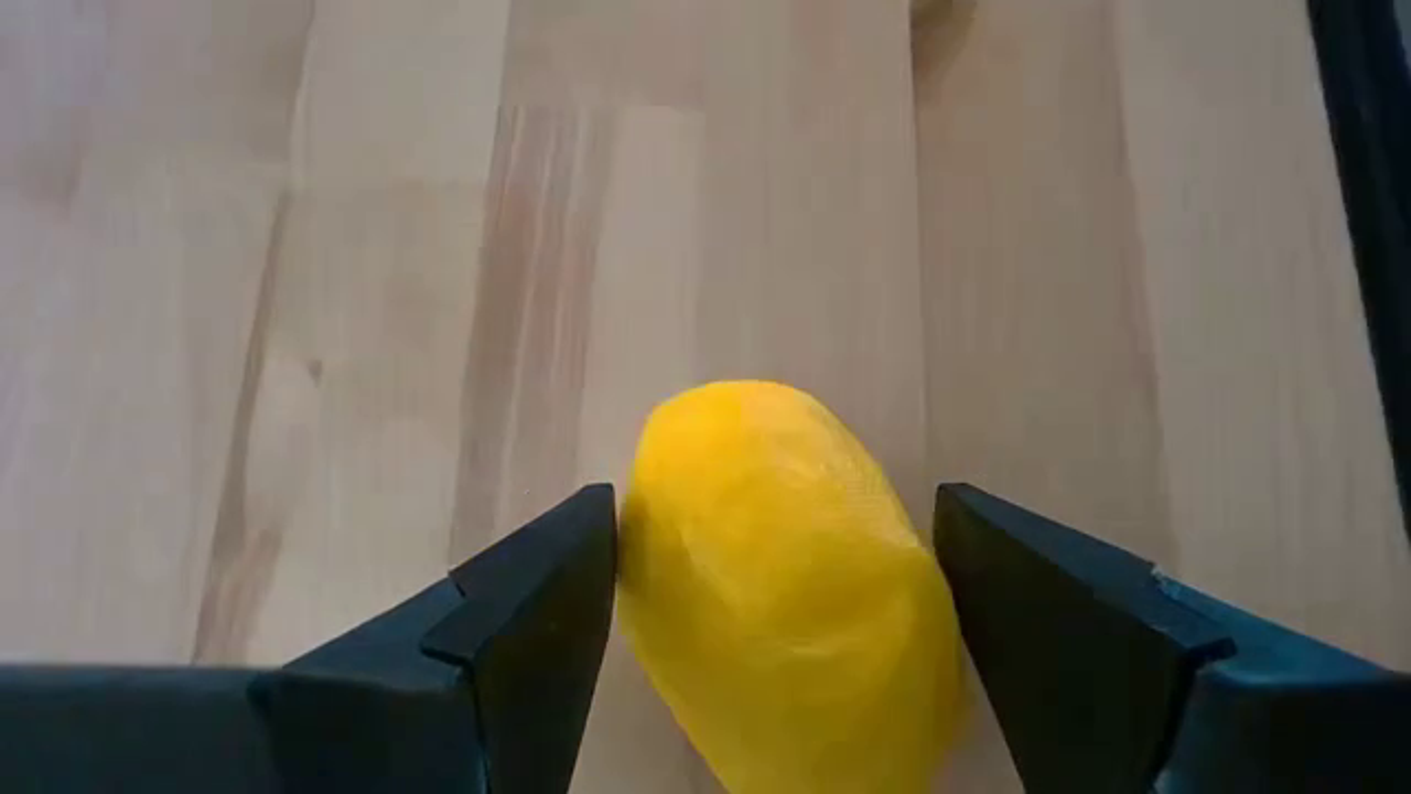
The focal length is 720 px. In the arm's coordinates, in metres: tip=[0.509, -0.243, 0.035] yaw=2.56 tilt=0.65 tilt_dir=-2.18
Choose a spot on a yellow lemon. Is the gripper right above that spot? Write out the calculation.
Yellow lemon: pixel (781, 585)
Where the gripper would land: (777, 528)
Offset right in the image ≈ -0.002 m
Offset up in the image ≈ -0.010 m
Image right, in the arm's axes = (cos(yaw), sin(yaw)) = (cos(2.56), sin(2.56)) = (-0.836, 0.549)
Image up, in the arm's axes = (-sin(yaw), cos(yaw)) = (-0.549, -0.836)
Move = offset right * image right + offset up * image up = -0.002 * (-0.836, 0.549) + (-0.010) * (-0.549, -0.836) = (0.007, 0.007) m
Goal = tip + move = (0.509, -0.243) + (0.007, 0.007) = (0.516, -0.236) m
Length of the move = sqrt(0.007^2 + 0.007^2) = 0.010 m
Lined up (within 0.02 m)? 0.010 < 0.02, so yes
